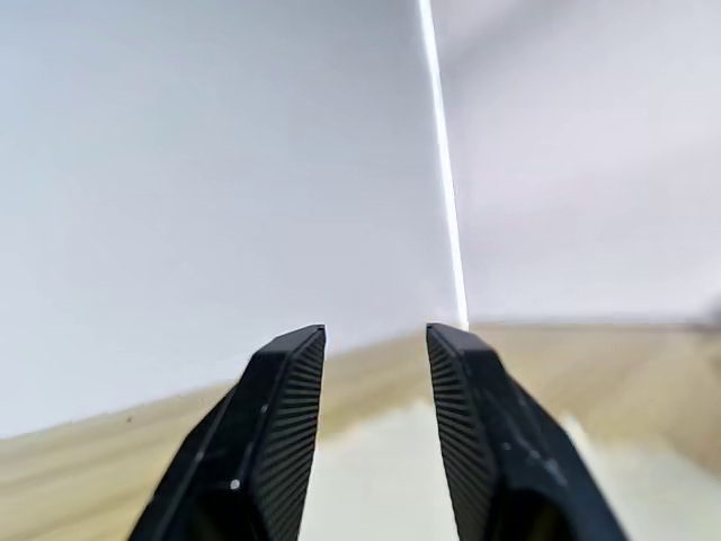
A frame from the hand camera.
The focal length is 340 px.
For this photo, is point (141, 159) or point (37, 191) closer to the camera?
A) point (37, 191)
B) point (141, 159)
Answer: A
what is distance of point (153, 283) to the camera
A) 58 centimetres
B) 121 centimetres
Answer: A
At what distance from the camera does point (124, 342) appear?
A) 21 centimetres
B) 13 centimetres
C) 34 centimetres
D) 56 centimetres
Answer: D
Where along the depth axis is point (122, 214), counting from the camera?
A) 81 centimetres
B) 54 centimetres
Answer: B
